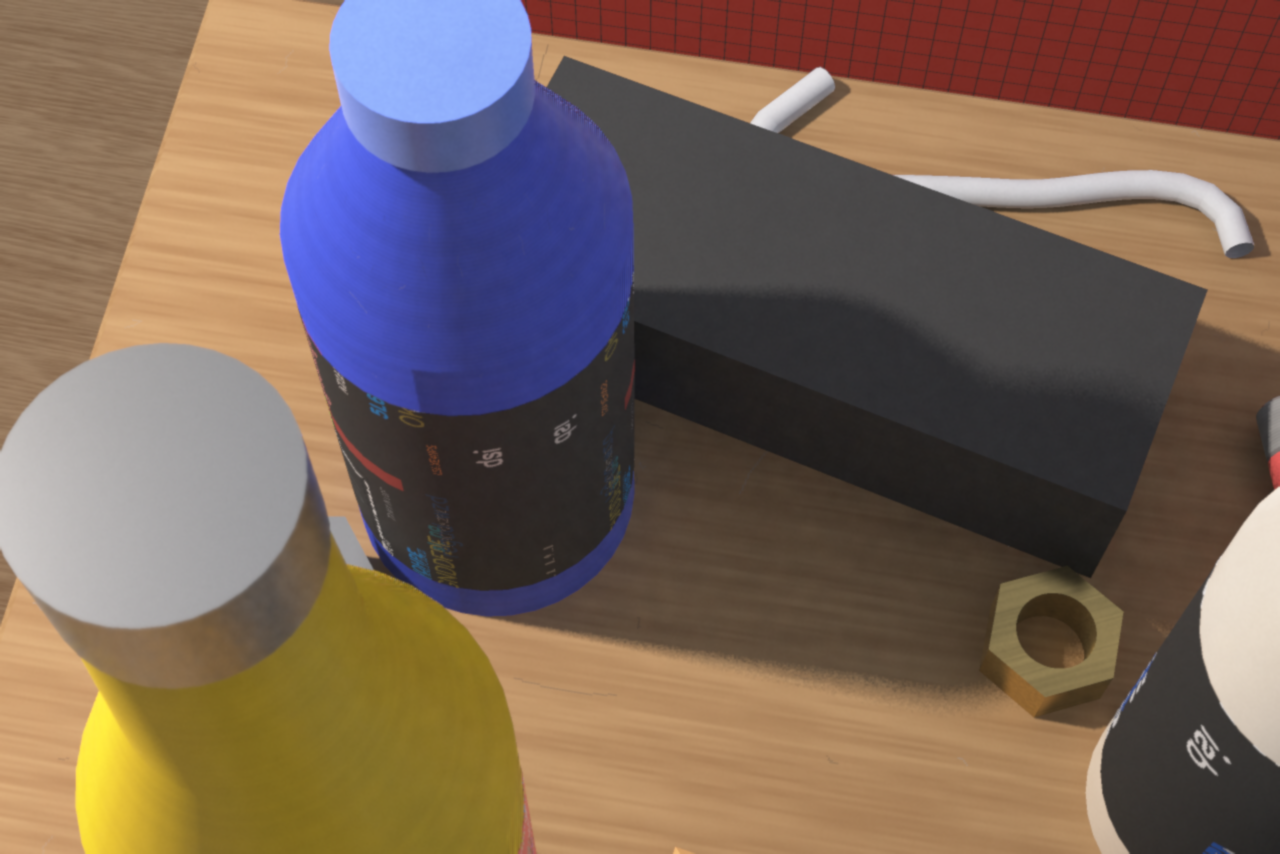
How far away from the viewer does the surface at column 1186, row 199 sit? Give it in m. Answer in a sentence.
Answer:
The picture puts the surface at column 1186, row 199 at a depth of 0.476 metres.
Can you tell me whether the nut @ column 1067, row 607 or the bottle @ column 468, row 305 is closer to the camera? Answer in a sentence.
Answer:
Comparing the nut @ column 1067, row 607 and the bottle @ column 468, row 305, the smaller distance from the camera belongs to the bottle.
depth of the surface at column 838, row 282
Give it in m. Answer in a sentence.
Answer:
The surface at column 838, row 282 is at a depth of 0.429 metres.
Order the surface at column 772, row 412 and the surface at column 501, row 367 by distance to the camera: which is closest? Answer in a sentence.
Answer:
When the surface at column 772, row 412 and the surface at column 501, row 367 are compared by distance to the camera, the closer is the surface at column 501, row 367.
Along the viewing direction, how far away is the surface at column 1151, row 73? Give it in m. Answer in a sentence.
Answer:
The depth of the surface at column 1151, row 73 is 0.990 metres.
